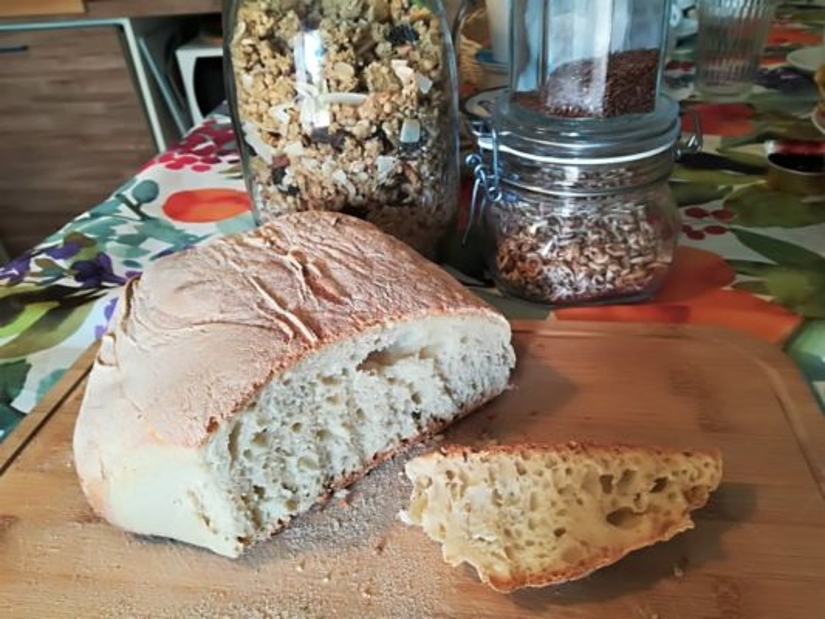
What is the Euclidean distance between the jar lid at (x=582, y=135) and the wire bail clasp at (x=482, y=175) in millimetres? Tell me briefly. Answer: Roughly 68 millimetres in a straight line.
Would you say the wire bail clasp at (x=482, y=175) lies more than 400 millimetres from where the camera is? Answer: Yes.
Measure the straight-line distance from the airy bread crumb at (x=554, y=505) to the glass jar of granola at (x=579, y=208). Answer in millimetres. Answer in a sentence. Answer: I'd say 170 millimetres.
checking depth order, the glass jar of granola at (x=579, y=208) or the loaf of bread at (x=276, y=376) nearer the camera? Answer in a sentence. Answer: It's the loaf of bread.
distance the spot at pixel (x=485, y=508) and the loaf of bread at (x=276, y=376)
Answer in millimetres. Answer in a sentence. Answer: I'd say 107 millimetres.
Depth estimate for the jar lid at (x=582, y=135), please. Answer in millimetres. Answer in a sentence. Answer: The camera is 583 millimetres from the jar lid at (x=582, y=135).
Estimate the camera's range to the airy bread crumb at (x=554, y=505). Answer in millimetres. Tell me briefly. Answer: 498 millimetres.
